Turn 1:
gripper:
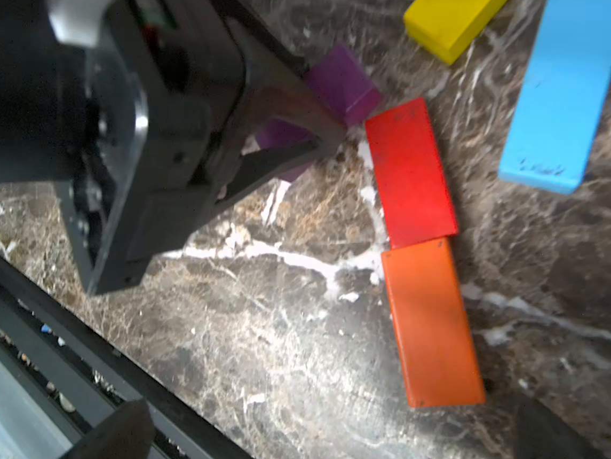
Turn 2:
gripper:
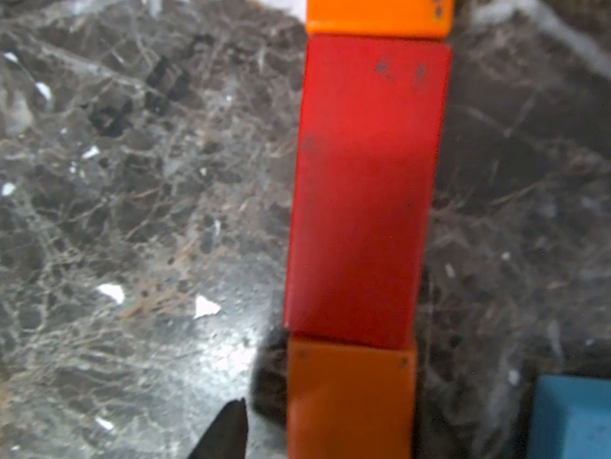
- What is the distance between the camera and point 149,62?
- Around 93 millimeters.
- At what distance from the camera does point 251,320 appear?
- Maybe 101 millimeters.
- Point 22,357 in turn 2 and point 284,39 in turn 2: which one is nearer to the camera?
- Point 284,39 in turn 2 is the nearer one.
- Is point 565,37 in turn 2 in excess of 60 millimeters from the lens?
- yep
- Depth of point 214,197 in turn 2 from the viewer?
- Close to 97 millimeters.
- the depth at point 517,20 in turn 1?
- 156 millimeters from the camera.
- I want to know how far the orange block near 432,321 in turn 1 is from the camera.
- It's about 146 millimeters away.
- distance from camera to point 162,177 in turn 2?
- Estimated at 98 millimeters.
